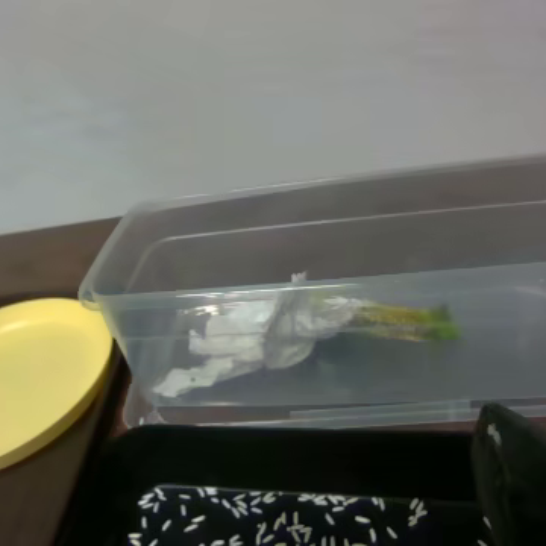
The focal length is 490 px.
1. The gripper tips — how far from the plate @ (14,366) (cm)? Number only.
35.4
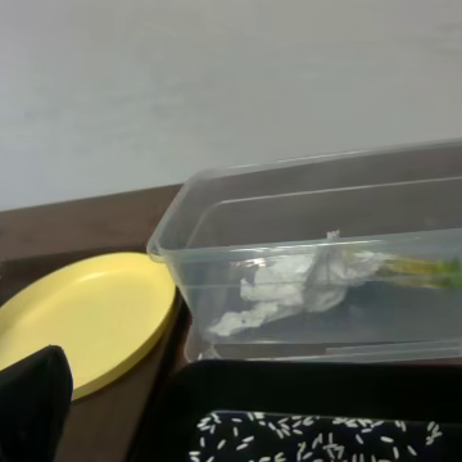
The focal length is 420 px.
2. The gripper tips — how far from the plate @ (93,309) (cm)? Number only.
35.4
